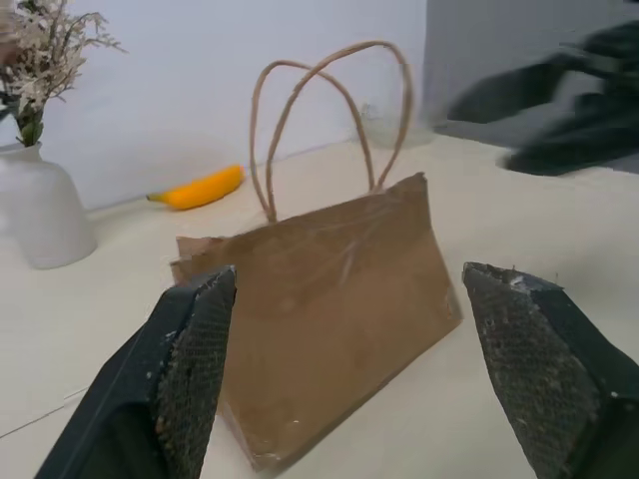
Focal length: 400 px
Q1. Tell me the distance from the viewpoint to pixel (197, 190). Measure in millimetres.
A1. Roughly 594 millimetres from the viewpoint.

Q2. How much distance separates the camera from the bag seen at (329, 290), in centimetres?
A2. The depth is 24.5 centimetres.

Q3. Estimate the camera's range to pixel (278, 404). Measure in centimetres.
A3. Roughly 22.1 centimetres from the viewpoint.

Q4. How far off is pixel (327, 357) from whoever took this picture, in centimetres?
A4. Somewhere near 24.3 centimetres.

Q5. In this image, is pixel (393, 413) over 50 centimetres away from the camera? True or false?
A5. false

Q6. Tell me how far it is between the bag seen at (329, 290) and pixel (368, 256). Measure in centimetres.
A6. Estimated: 3.9 centimetres.

